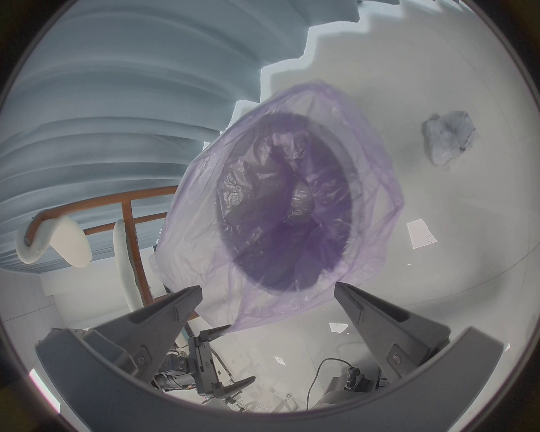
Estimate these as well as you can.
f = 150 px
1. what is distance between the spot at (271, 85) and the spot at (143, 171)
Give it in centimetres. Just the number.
64.6
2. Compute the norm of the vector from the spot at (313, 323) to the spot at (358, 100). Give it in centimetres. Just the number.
65.9
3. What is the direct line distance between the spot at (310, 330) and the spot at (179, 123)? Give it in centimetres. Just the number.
86.5
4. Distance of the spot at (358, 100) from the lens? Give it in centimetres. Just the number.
24.3
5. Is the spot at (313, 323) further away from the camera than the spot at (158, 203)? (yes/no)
No.
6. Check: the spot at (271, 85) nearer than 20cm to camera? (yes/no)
No.
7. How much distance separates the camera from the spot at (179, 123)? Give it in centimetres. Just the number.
40.5
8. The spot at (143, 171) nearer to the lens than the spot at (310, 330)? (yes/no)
No.
